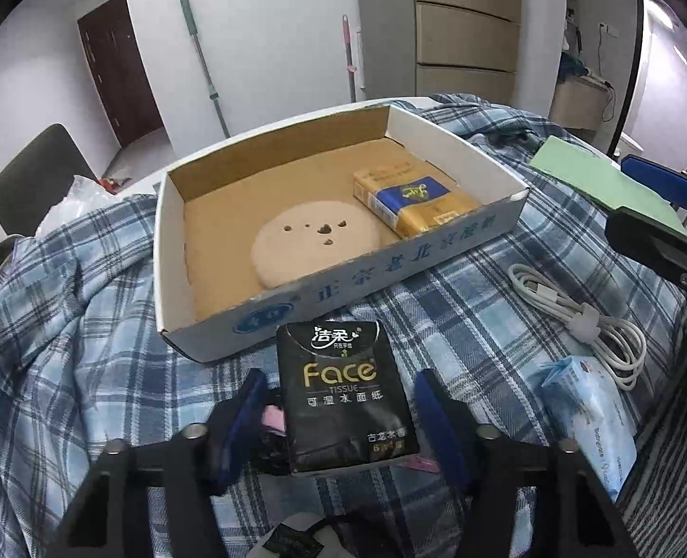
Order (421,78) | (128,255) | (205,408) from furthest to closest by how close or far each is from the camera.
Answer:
(421,78)
(128,255)
(205,408)

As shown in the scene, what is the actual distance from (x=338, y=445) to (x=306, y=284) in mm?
70

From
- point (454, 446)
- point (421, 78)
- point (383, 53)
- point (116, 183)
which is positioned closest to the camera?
point (454, 446)

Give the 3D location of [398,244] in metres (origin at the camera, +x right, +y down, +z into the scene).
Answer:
(0.027, -0.017, 0.139)

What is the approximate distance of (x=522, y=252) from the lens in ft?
0.608

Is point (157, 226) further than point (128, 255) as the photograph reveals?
No

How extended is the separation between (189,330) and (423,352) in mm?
114

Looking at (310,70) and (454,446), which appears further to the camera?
(310,70)

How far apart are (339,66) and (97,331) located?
1394 millimetres

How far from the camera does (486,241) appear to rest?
0.631ft

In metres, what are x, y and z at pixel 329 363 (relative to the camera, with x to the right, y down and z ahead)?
(-0.005, 0.033, 0.110)

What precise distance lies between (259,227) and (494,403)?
19.4 centimetres

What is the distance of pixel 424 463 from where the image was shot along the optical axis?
0.105 m

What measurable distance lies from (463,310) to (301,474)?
12.4 cm

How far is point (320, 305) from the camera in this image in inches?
5.82

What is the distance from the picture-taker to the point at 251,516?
0.309 ft

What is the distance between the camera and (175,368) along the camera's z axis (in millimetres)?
146

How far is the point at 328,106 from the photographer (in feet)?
4.032

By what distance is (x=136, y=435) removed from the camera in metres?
0.108

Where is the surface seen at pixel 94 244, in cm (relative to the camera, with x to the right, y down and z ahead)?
(-21.6, -3.5, 18.3)

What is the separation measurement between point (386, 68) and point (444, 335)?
1.230 metres

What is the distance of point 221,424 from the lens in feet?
0.244

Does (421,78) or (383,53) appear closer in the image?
(421,78)
